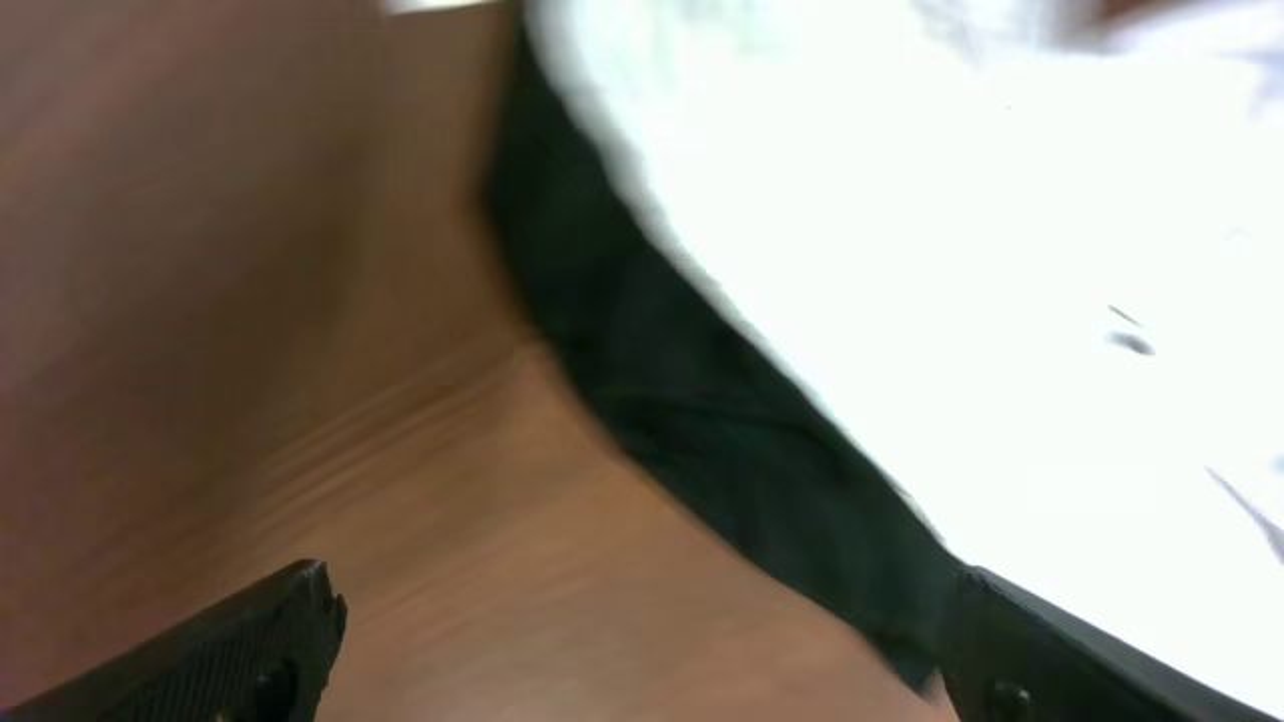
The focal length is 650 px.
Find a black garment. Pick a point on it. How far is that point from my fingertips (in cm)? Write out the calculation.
Where the fingertips would meet: at (635, 598), depth ≈ 9.5 cm
Black garment: at (703, 404), depth ≈ 28.7 cm
Forward = object depth − fingertip depth = 28.7 − 9.5 = 19.2 cm
Right of the fingertips ≈ 3.0 cm
Down from the fingertips ≈ -1.5 cm
Straight-line distance = √(forward² + right² + down²) = √(19.2² + 3.0² + (-1.5)²) = 19.5 cm
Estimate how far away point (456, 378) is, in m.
0.331
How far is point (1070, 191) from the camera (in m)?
0.257
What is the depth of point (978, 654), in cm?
8.5
